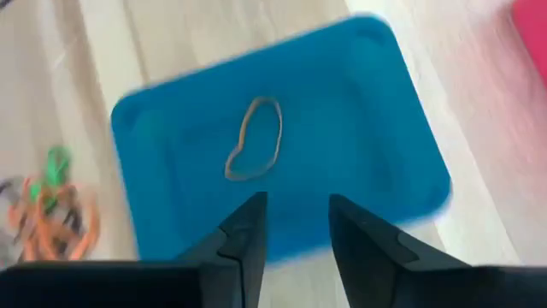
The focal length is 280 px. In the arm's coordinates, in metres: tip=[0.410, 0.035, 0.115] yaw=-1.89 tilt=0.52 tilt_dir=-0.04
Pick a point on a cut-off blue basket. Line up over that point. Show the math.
Cut-off blue basket: pixel (360, 151)
Going straight down, the gripper lands at: (310, 198)
Gap right in the image ≈ 0.040 m
Gap up in the image ≈ 0.038 m
Image right, in the arm's axes = (cos(yaw), sin(yaw)) = (cos(-1.89), sin(-1.89)) = (-0.314, -0.949)
Image up, in the arm's axes = (-sin(yaw), cos(yaw)) = (0.949, -0.314)
Move = gap right × image right + gap up × image up = 0.040 × (-0.314, -0.949) + 0.038 × (0.949, -0.314) = (0.024, -0.050) m
Goal = tip + move = (0.410, 0.035) + (0.024, -0.050) = (0.434, -0.015) m
Distance to move = √(0.024² + (-0.050)²) = 0.055 m
Lined up before the move (within 0.02 m)? 0.055 ≥ 0.02, so no
